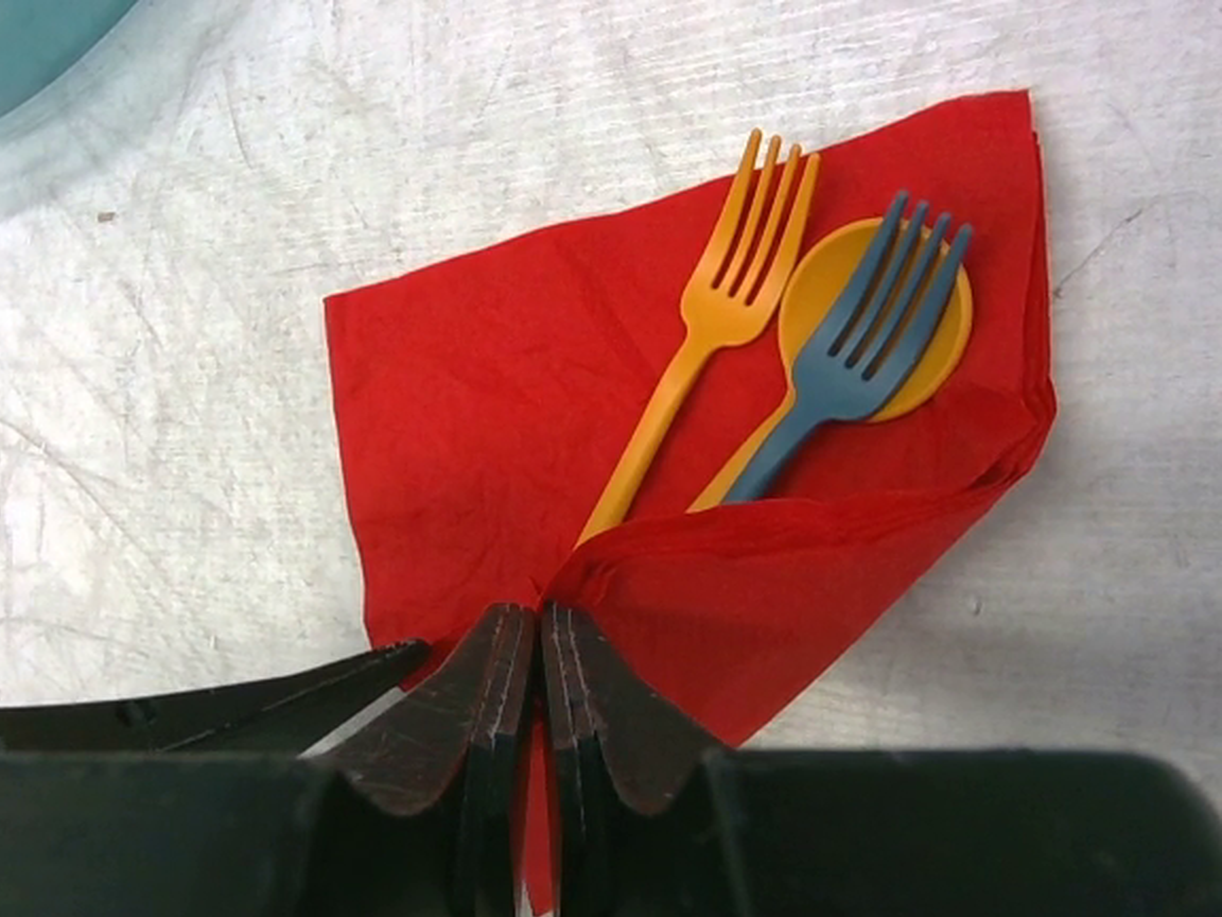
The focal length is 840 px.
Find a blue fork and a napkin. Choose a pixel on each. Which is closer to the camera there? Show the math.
Blue fork: pixel (866, 349), depth ≈ 18.6 cm
Napkin: pixel (497, 370), depth ≈ 23.9 cm
Depths: 18.6 < 23.9
Closer to the camera: blue fork
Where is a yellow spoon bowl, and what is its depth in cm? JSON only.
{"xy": [824, 274], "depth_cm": 18.9}
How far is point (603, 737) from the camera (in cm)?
8.5
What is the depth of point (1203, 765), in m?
0.167
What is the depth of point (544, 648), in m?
0.122
